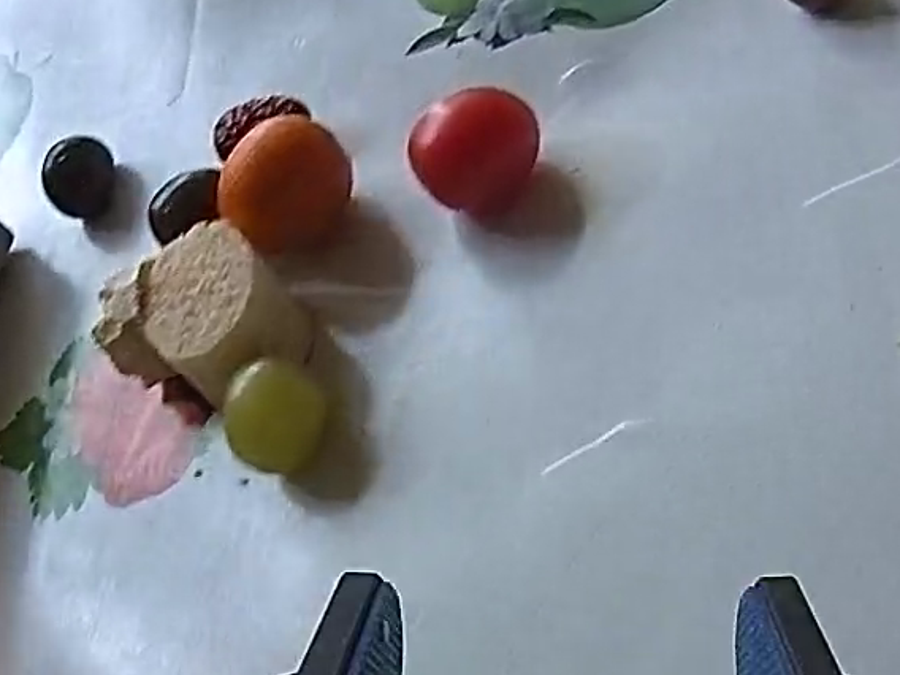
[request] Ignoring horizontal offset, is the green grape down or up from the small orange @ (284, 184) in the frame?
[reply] down
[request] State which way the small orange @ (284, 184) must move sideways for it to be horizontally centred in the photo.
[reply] right
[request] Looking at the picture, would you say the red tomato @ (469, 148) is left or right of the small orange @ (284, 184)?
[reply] right
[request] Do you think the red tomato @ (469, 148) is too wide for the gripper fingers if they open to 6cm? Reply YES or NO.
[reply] NO
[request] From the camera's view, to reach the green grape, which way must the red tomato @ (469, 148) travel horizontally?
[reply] left
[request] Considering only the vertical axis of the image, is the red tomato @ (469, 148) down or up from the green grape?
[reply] up
